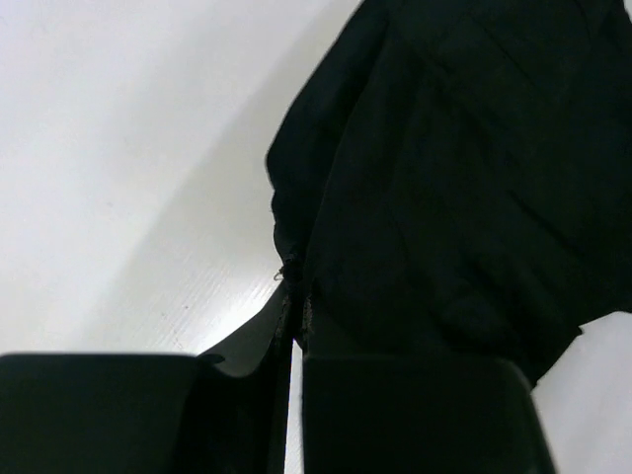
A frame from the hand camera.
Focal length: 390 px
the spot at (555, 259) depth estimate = 0.350 meters.
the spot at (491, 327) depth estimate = 0.337 meters.
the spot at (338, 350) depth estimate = 0.082 meters.
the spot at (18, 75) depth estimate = 0.405 meters.
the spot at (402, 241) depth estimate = 0.346 meters.
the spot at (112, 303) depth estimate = 0.368 meters.
